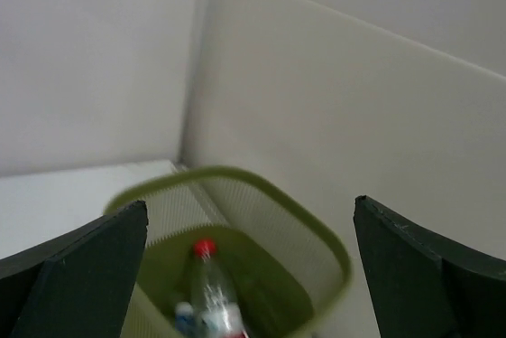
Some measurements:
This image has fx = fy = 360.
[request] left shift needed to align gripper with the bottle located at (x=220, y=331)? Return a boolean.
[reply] True
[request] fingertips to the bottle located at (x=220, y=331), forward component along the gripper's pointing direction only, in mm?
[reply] 48
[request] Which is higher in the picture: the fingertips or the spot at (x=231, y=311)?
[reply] The fingertips
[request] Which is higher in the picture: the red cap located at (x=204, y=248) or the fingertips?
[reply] The fingertips
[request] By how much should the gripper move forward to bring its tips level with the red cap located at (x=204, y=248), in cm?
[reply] 16.2
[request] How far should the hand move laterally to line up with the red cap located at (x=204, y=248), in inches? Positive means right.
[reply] -3.3
